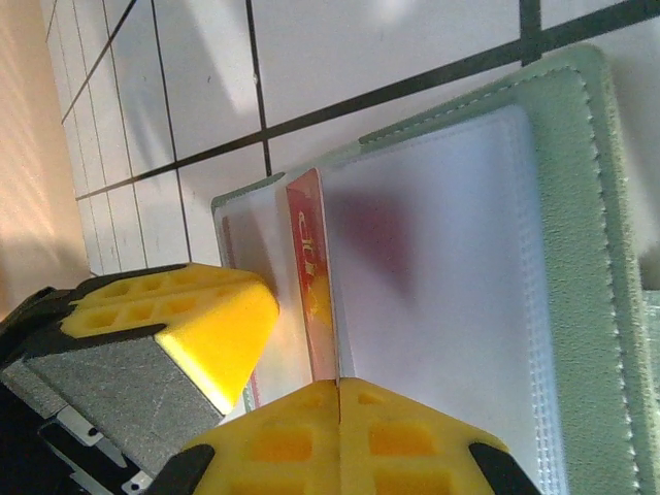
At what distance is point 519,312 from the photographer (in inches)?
3.40

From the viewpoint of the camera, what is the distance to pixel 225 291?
0.133 metres

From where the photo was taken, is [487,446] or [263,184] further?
[263,184]

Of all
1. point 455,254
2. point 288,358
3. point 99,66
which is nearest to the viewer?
point 455,254

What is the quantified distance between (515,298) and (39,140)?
2.308ft

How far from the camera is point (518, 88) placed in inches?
3.11

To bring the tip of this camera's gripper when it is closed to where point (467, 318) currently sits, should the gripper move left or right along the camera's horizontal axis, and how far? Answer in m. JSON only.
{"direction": "right", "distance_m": 0.030}

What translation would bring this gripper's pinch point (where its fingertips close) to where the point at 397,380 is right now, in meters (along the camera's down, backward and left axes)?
(0.002, -0.022, -0.017)

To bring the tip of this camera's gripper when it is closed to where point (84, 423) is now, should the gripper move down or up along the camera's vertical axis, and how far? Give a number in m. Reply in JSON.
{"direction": "down", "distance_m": 0.018}

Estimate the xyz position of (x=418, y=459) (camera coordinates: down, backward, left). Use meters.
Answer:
(0.030, -0.059, -0.013)

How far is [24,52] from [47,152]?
139 millimetres

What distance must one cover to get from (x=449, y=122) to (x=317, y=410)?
2.67 inches

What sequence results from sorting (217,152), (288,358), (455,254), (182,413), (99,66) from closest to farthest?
(455,254) → (182,413) → (288,358) → (217,152) → (99,66)

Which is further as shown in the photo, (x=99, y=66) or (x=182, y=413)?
(x=99, y=66)

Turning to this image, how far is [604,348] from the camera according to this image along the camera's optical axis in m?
0.075

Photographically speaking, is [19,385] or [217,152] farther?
[217,152]

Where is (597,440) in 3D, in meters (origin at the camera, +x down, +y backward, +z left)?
(0.037, -0.079, -0.052)

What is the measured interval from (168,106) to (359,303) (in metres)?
0.173

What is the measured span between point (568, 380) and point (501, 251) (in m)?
0.029

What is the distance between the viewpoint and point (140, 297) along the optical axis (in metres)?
0.136

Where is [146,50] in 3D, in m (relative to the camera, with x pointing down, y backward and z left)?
(-0.118, -0.237, 0.107)

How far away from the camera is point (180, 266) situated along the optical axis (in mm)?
157

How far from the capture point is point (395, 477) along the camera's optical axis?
0.057 meters

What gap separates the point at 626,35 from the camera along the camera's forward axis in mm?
65

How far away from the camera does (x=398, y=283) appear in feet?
0.356

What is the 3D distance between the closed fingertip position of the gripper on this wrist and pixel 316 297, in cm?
3.5

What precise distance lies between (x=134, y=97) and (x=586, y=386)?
295 mm
